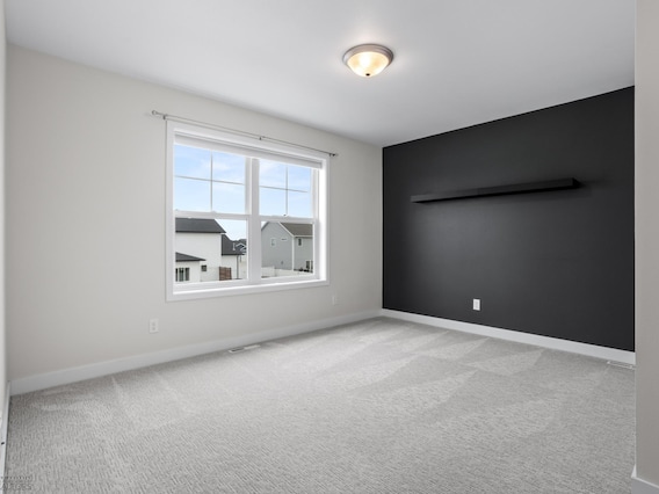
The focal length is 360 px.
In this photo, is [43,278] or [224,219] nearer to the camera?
[43,278]

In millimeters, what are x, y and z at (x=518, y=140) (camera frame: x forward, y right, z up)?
(4114, 2152, 1211)

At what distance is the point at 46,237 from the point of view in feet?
9.11

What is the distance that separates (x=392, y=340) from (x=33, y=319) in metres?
3.27

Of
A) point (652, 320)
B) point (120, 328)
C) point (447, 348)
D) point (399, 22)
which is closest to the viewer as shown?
point (652, 320)

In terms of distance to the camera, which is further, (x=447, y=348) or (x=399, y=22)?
(x=447, y=348)

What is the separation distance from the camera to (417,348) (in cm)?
382

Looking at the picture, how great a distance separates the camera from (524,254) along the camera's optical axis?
4.07 meters

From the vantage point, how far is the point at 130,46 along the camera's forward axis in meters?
2.72

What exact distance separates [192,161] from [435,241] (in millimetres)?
3151

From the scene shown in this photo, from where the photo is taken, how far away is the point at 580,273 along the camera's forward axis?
369cm

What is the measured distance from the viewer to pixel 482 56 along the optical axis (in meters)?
2.81

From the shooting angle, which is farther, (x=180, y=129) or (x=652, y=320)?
(x=180, y=129)

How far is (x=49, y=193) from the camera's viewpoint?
279 cm

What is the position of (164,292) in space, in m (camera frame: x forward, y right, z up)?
(3.39, -1.53, -0.42)

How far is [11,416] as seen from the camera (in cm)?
231

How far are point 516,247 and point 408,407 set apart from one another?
2.56m

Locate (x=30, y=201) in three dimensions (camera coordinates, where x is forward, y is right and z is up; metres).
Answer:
(2.71, -2.20, 0.34)

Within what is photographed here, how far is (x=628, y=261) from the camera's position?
339cm

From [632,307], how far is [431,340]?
1914 mm

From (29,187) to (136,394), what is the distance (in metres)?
1.71

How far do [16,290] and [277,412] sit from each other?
208 cm

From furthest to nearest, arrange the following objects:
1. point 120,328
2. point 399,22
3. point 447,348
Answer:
1. point 447,348
2. point 120,328
3. point 399,22
